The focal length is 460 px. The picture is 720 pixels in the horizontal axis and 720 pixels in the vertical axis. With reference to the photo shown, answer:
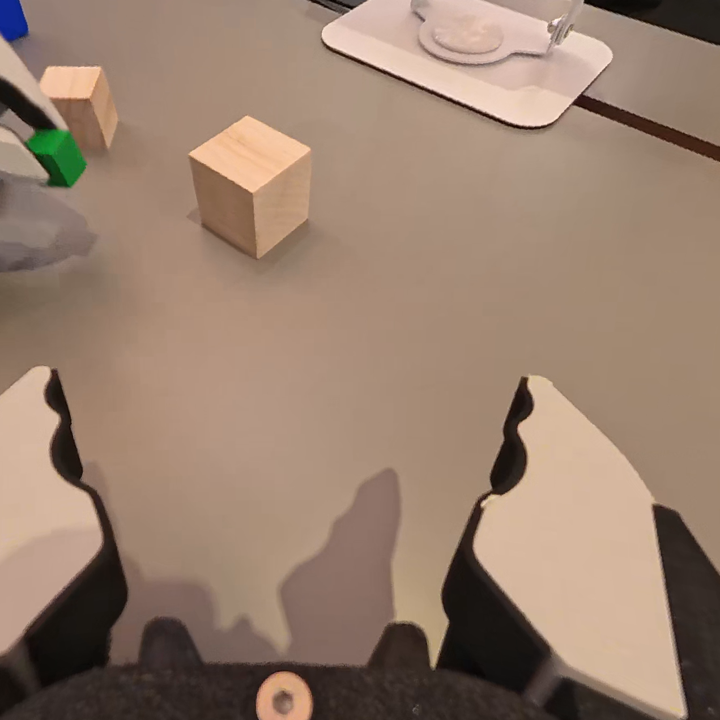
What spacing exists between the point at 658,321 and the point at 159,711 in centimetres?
32.7

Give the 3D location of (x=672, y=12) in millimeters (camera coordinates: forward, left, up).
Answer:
(980, -547, 625)

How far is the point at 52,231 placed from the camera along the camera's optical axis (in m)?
0.276

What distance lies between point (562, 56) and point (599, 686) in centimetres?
51.9

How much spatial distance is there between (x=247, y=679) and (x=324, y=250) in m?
0.274

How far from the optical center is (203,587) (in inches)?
7.17

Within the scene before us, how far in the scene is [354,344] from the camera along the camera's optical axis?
26.3 cm

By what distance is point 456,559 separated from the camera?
0.252ft

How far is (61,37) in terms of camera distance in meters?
0.400

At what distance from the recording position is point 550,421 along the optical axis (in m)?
0.107

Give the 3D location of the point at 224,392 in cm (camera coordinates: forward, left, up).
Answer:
(23.4, 7.5, -1.8)

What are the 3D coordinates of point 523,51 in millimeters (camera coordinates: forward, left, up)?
(446, -134, 266)

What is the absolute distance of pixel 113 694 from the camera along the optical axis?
0.043 meters

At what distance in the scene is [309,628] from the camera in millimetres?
182

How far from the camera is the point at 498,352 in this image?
27.4 cm
